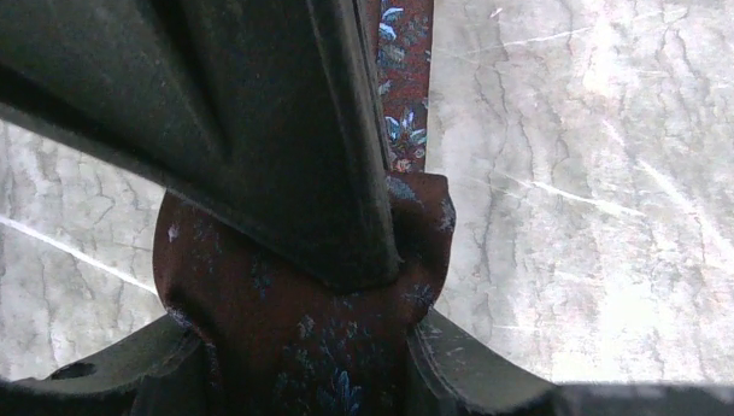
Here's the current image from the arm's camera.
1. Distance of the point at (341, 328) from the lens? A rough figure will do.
The point at (341, 328) sits about 4 in away.
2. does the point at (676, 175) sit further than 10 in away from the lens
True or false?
False
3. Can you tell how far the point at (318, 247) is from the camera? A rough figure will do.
Depth: 4 in.
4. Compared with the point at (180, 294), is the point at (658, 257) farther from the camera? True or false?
True
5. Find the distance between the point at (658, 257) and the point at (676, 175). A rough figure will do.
Looks like 1 in.
